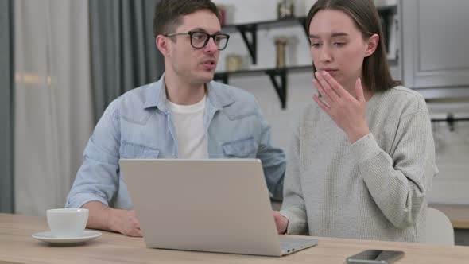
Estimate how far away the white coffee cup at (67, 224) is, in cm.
138.1
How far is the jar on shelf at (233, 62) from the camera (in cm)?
363.3
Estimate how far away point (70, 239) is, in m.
1.354
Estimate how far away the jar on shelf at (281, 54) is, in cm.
347.7
